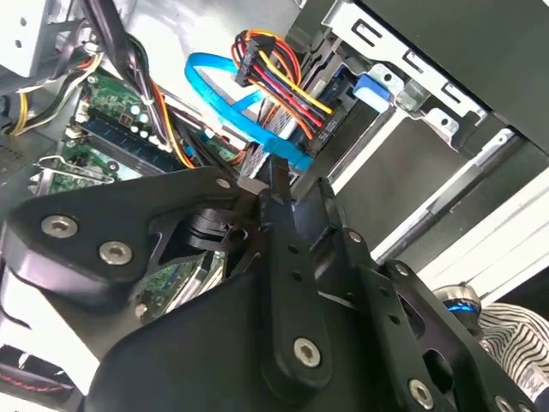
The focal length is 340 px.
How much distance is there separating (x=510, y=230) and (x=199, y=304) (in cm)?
42.2

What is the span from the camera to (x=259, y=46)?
0.501ft

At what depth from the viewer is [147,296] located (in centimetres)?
43.1

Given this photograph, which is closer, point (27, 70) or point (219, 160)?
point (27, 70)

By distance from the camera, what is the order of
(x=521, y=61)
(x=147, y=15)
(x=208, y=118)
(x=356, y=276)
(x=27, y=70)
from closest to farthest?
(x=356, y=276)
(x=521, y=61)
(x=27, y=70)
(x=208, y=118)
(x=147, y=15)

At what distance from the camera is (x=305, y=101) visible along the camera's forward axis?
16.0 centimetres

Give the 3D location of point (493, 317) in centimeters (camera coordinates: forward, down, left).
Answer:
(68.9, 23.1, -45.2)

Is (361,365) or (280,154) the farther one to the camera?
(280,154)

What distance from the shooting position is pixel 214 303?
2.86 inches

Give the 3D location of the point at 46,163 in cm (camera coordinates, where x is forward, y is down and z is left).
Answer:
(31.5, -3.8, 21.2)

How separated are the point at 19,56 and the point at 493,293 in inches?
20.56

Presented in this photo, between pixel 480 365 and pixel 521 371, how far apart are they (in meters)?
0.75

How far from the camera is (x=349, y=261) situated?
10.4cm

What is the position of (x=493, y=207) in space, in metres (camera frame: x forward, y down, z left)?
(0.164, 0.001, -0.108)

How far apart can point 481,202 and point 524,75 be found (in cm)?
5.8

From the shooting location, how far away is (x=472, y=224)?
0.559ft

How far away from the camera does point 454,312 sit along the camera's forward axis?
41.1 cm

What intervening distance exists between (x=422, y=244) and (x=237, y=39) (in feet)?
0.47

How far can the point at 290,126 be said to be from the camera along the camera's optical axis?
176 mm

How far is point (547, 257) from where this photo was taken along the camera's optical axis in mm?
399

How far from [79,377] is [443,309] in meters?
0.10

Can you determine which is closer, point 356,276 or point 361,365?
point 361,365

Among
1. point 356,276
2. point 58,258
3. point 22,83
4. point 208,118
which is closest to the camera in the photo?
point 58,258
